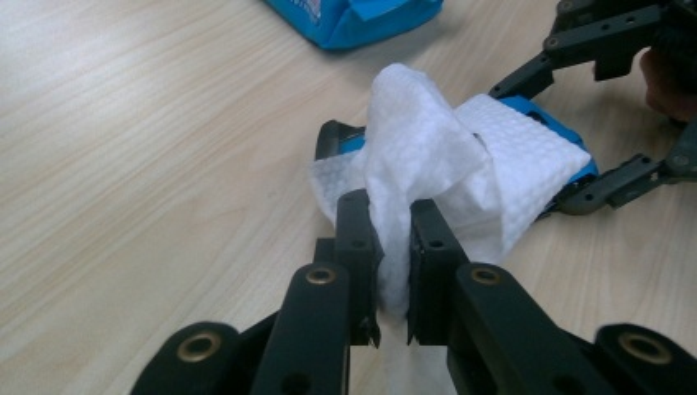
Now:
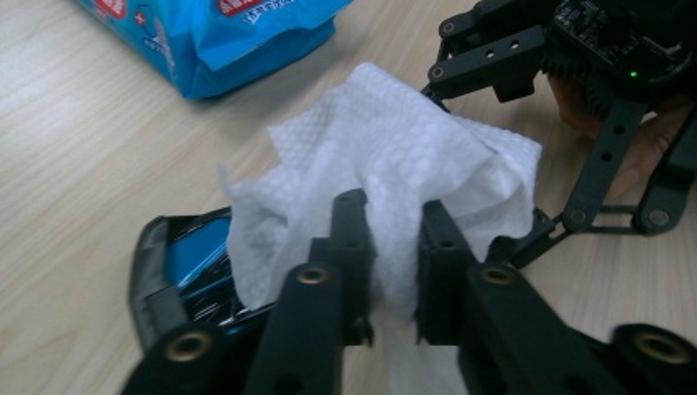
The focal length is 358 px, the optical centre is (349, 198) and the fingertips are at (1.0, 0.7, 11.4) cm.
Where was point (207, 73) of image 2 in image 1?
[353, 23]
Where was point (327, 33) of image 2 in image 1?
[435, 11]
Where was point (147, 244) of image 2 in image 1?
[327, 137]
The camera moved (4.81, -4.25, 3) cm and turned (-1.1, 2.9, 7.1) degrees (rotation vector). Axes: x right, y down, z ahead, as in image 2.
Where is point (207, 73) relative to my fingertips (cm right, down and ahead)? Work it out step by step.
Same point in image 1: (353, 23)
Lens distortion: small
Corrected for the turn = (353, 23) rotated by (1.1, -2.9, -7.1) degrees = (313, 16)
Disparity in x = 313 - 207 = 106 px
Pixels from centre = 313 - 349 = -36 px
Depth = (focal length * move right - pixels from centre * move ahead) / disparity = (358 * 4.81 - (-36) * 3) / 106 = (1721.98 - (-108)) / 106 = 1829.98 / 106 = 17.3 cm
Right of the camera = (x - centre x) * depth / focal length = (207 - 349) * 17.3 / 358 = -6.9 cm
Down from the camera = (y - centre y) * depth / focal length = (73 - 198) * 17.3 / 358 = -6.0 cm
Offset = (right, down, depth) - fingertips = (-6.9, -6.0, 17.3) - (1.0, 0.7, 11.4) = (-7.9, -6.7, 5.9) cm
Is that point where the fingertips would close? no
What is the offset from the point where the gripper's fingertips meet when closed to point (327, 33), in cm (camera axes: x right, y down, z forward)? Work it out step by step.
Same point in image 1: (435, 11)
Lens distortion: small
Corrected for the turn = (435, 11) rotated by (1.1, -2.9, -7.1) degrees = (393, -4)
Disparity in x = 393 - 327 = 66 px
Pixels from centre = 393 - 349 = 44 px
Depth = (focal length * move right - pixels from centre * move ahead) / disparity = (358 * 4.81 - 44 * 3) / 66 = (1721.98 - 132) / 66 = 1589.98 / 66 = 24.1 cm
Right of the camera = (x - centre x) * depth / focal length = (327 - 349) * 24.1 / 358 = -1.5 cm
Down from the camera = (y - centre y) * depth / focal length = (33 - 198) * 24.1 / 358 = -11.1 cm
Offset = (right, down, depth) - fingertips = (-1.5, -11.1, 24.1) - (1.0, 0.7, 11.4) = (-2.5, -11.8, 12.7) cm
Is that point where the fingertips would close? no
